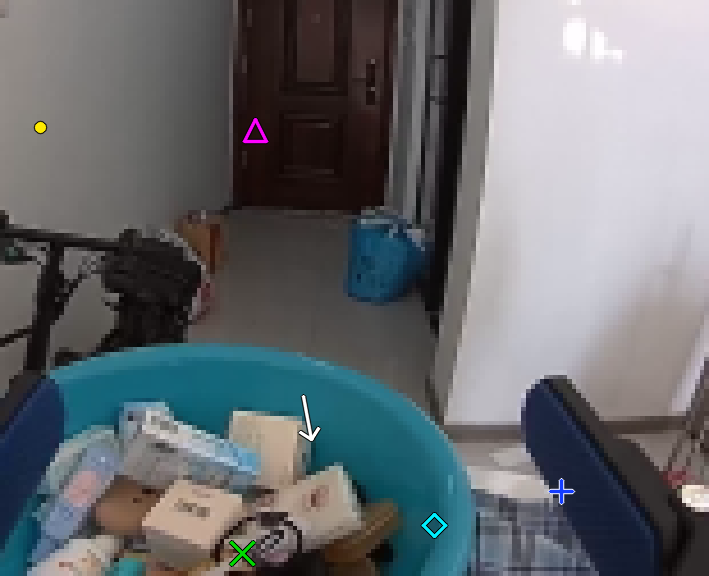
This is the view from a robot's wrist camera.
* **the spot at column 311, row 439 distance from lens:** 0.440 metres.
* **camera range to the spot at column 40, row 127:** 1.348 metres.
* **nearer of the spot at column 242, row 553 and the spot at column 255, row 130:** The spot at column 242, row 553.
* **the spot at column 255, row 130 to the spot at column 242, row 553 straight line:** 4.008 metres.
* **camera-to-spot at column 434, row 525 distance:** 0.323 metres.
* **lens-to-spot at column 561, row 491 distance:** 0.098 metres.
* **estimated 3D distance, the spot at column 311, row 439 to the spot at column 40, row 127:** 1.387 metres.
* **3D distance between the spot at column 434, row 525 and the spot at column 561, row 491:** 0.252 metres.
